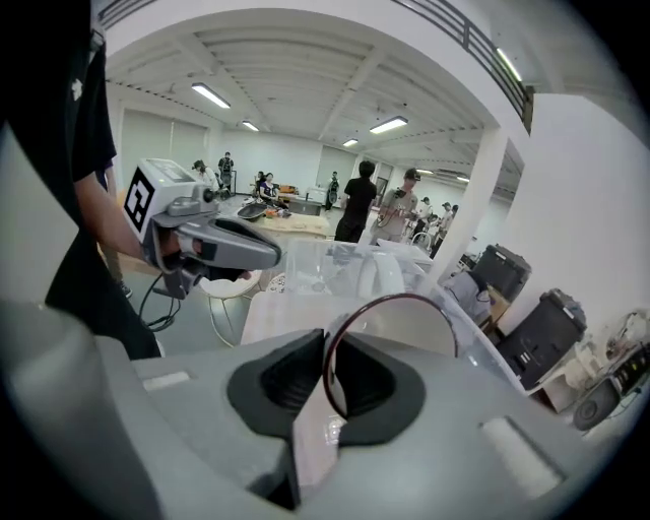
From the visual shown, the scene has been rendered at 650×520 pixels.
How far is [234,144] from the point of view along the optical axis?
4.263 metres

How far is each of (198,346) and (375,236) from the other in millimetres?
2295

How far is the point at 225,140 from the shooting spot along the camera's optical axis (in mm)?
4104

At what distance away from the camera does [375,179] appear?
5.130m

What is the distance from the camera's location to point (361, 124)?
299.9cm

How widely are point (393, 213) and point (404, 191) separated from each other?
12.70 inches

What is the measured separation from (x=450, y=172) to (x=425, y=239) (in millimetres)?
2421

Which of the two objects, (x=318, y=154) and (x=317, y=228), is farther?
(x=318, y=154)

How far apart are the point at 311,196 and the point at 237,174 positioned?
3.668 m

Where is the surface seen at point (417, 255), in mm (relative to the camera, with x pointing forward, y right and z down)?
(1831, 1165, -10)

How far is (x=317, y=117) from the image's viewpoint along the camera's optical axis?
3.032 meters

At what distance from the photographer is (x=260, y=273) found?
0.963 metres

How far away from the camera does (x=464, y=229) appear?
1.445 m

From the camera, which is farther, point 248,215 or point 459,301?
point 248,215

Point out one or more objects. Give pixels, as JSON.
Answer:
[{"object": "cup", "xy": [406, 323]}]

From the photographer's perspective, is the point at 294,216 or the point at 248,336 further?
the point at 294,216

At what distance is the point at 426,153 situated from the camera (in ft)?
11.459

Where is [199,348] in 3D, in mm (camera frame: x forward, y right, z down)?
(802, -916, 660)
